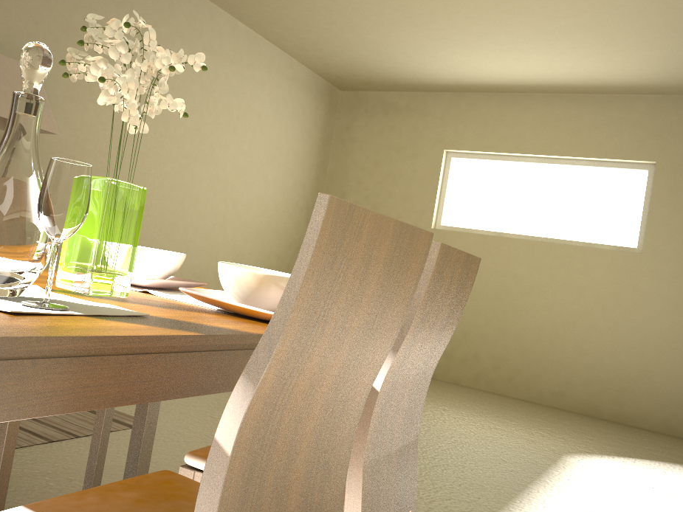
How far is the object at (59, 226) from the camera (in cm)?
103.4
